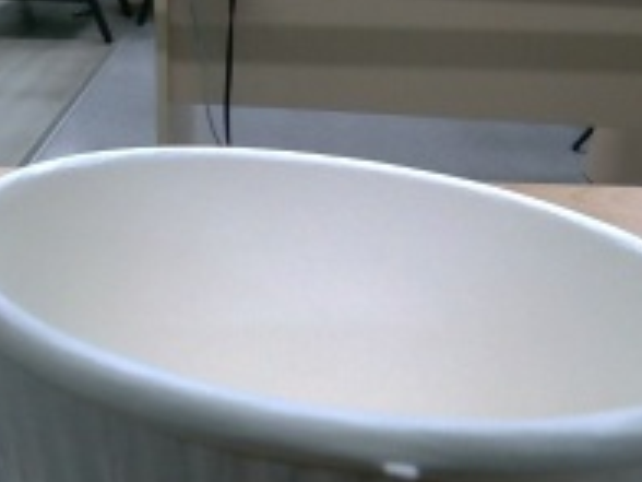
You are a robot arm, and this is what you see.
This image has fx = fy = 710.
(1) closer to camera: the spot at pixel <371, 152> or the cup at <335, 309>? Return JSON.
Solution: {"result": "cup at <335, 309>"}
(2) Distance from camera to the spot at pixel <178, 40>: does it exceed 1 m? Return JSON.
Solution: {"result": true}
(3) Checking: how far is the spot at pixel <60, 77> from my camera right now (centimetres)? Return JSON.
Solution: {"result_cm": 254.7}
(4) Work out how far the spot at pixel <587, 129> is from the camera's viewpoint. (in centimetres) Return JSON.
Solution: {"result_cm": 244.3}
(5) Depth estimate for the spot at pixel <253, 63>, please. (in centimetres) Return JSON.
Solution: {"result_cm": 138.4}
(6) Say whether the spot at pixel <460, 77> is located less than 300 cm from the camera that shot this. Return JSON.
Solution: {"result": true}
